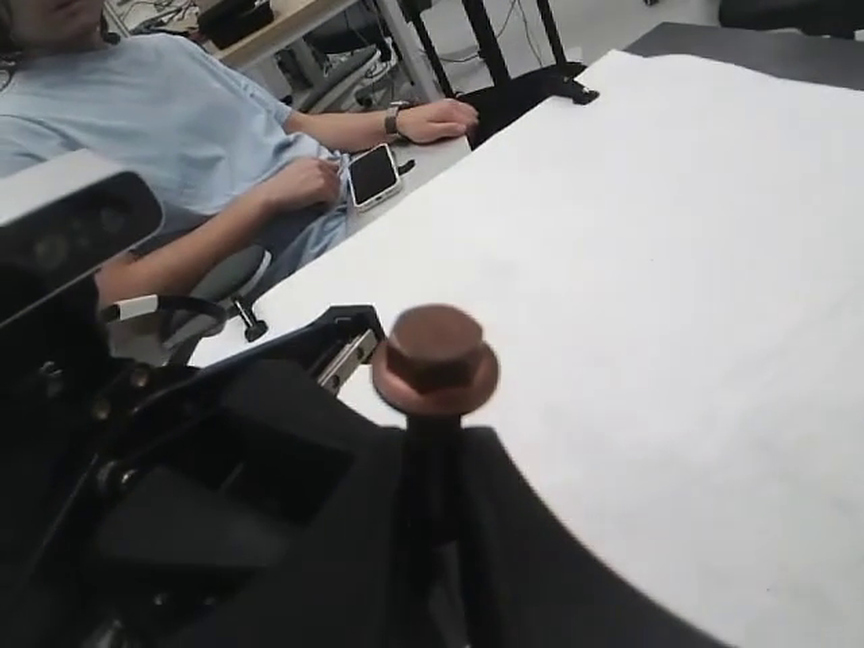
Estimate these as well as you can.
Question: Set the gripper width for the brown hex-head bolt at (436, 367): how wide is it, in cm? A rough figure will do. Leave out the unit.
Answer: 2

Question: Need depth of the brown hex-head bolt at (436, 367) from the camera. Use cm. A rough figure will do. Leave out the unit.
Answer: 10

